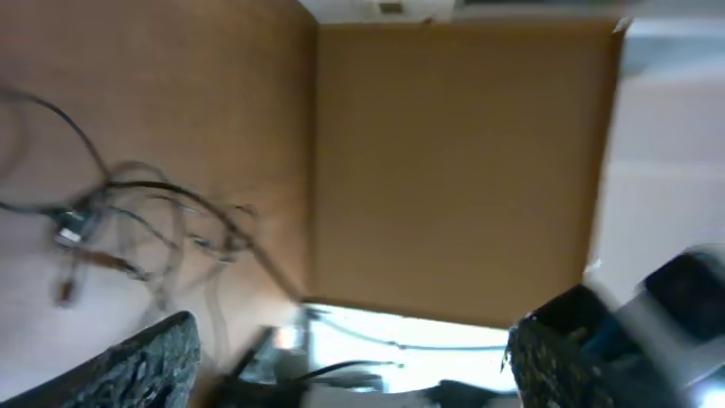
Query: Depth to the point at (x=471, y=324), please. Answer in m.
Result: 1.107 m.
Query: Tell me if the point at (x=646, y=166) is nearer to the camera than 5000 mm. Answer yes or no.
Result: Yes.
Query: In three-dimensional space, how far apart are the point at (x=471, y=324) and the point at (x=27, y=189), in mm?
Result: 1076 mm.
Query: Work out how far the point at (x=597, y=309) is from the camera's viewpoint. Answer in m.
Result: 0.242 m.
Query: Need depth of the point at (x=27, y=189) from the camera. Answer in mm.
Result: 292 mm.
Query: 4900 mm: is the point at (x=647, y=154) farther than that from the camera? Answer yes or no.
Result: No.
